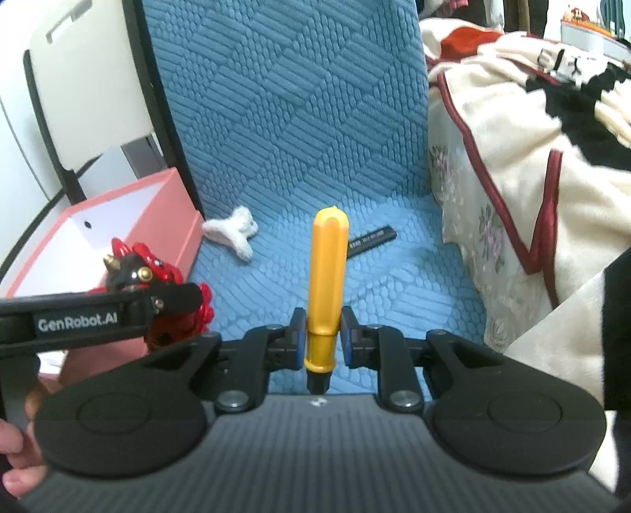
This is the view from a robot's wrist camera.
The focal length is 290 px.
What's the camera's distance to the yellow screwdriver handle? roughly 123 millimetres
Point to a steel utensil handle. steel utensil handle not visible
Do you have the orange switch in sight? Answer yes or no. no
